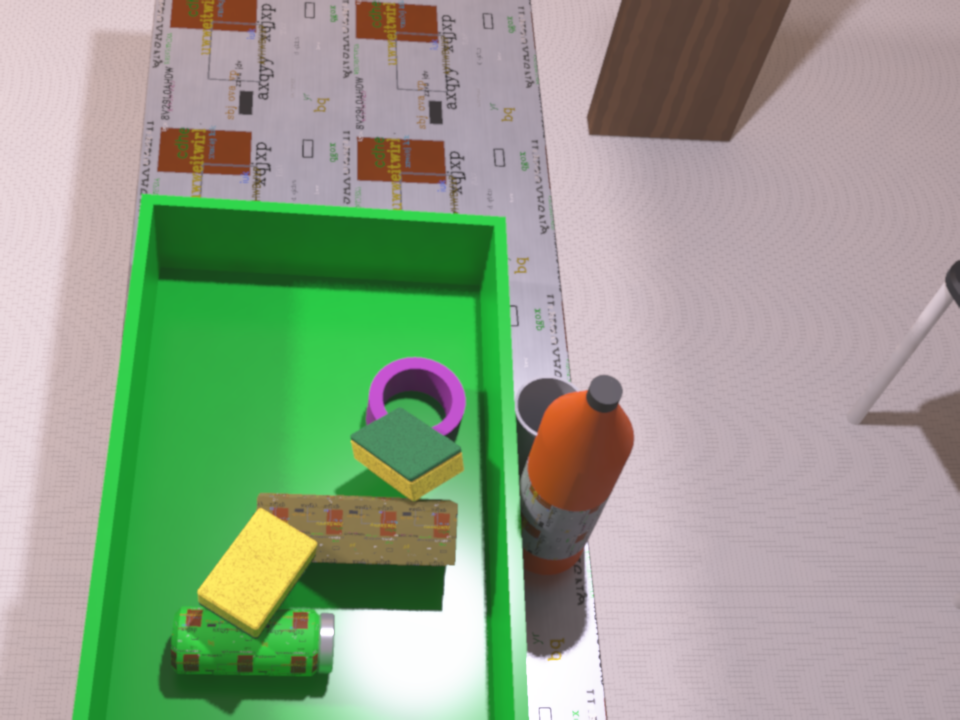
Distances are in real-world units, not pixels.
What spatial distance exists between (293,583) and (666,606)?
3.636 ft

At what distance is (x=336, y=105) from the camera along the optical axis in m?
1.732

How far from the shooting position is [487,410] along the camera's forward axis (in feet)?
4.904

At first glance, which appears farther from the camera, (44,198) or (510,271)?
(44,198)

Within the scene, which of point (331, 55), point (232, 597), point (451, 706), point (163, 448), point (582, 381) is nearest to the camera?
point (232, 597)

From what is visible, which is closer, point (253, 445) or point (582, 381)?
point (253, 445)

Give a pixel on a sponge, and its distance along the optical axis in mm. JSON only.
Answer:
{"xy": [257, 573], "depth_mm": 1263}

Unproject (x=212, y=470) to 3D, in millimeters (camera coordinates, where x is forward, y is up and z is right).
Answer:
(1435, -117, -284)

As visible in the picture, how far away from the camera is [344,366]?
1.525m

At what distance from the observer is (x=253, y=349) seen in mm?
1520

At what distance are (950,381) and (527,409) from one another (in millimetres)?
1407

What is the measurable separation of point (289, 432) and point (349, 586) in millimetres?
190

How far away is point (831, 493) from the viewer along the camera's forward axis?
2.416 metres

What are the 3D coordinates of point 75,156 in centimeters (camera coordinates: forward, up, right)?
(258.2, 38.8, -77.1)

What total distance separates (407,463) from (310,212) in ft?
1.059

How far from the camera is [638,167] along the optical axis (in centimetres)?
276.3

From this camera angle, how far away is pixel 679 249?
8.739 feet

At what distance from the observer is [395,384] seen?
1.495m
